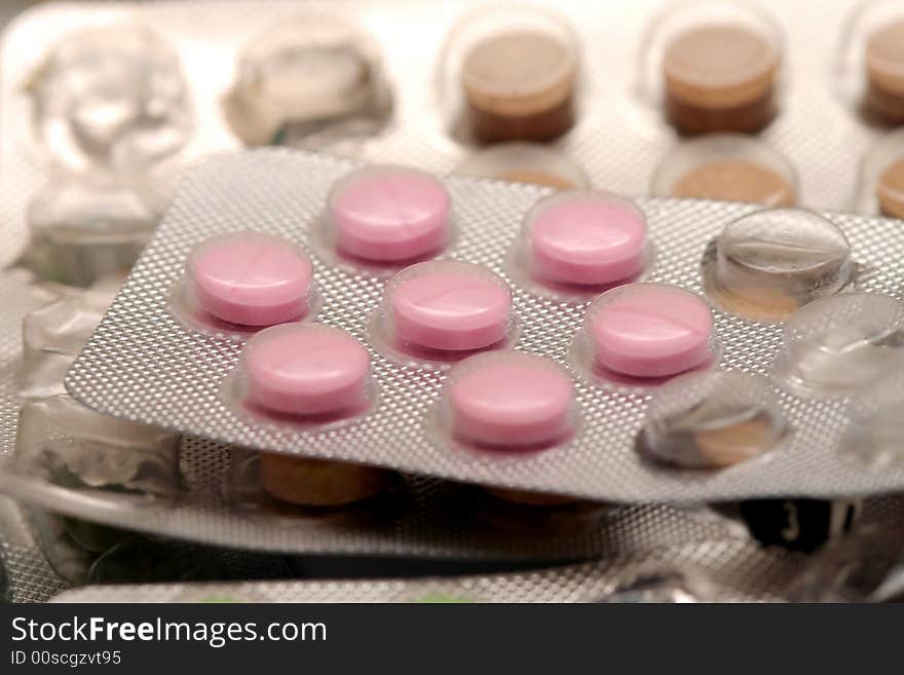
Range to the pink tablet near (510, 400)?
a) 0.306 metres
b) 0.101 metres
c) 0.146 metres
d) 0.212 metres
c
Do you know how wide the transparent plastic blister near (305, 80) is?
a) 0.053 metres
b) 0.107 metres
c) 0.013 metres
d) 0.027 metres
c
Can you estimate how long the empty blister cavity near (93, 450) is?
0.011 metres.
